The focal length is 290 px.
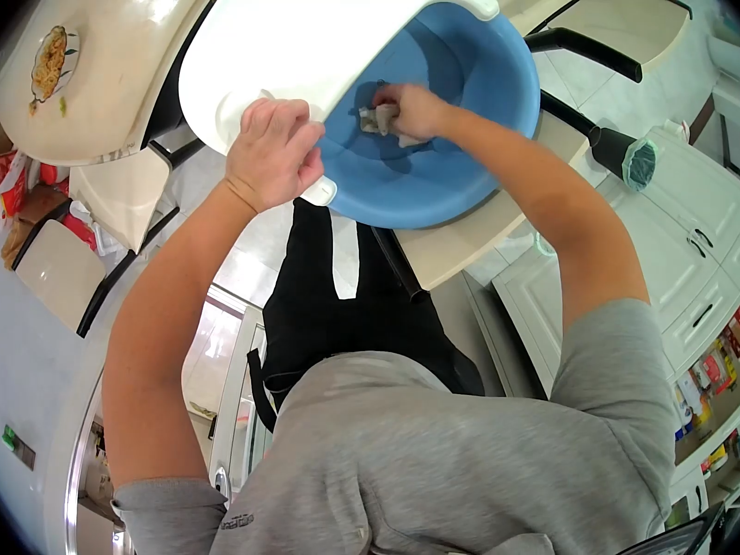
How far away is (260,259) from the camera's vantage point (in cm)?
129.6

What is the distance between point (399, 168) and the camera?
0.463 metres

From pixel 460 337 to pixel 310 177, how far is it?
81.8 cm

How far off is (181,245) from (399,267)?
32.9 centimetres

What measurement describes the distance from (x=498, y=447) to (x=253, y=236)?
4.225ft

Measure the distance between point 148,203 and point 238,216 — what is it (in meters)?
0.606

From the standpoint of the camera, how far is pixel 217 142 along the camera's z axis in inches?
10.99

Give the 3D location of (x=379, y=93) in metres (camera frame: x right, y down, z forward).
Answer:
(0.013, -0.281, 0.368)

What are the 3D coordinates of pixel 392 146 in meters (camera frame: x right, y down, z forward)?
(0.039, -0.229, 0.460)

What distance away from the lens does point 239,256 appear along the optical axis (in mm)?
1265

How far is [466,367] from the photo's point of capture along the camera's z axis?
467 millimetres

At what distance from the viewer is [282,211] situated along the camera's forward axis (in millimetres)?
1111

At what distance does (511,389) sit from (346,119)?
883mm

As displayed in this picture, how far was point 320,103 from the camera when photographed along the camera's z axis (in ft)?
0.876

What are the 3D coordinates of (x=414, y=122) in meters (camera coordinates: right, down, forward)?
(0.059, -0.210, 0.341)

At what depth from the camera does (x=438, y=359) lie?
0.447 metres

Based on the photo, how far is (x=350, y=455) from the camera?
0.188 meters

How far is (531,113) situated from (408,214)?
0.760 feet
